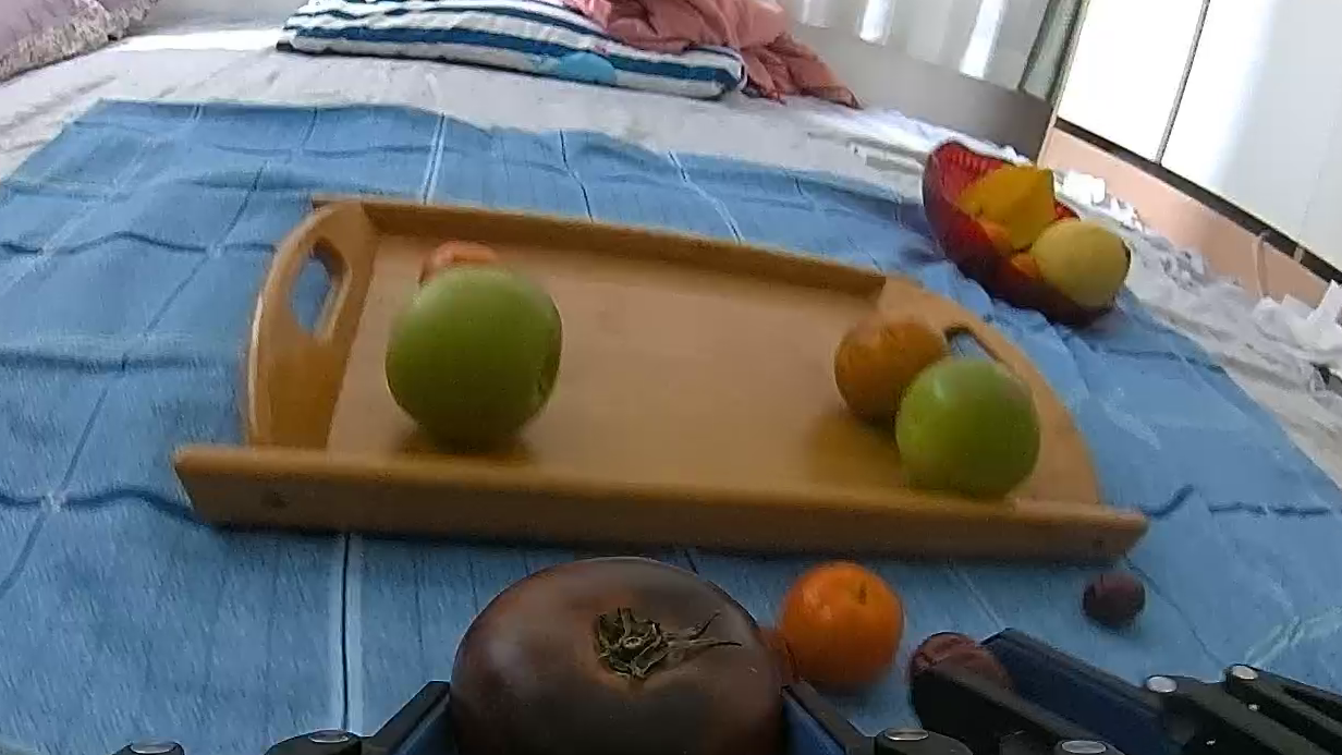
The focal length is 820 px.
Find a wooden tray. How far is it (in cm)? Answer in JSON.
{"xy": [693, 358], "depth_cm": 36.3}
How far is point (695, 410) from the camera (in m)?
0.33
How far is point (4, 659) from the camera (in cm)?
16.2
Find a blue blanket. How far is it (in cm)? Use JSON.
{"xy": [28, 467], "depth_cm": 22.8}
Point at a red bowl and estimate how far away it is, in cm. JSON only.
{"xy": [987, 250], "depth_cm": 58.9}
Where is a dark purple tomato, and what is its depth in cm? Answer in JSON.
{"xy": [617, 713], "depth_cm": 12.3}
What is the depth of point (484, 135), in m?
0.62
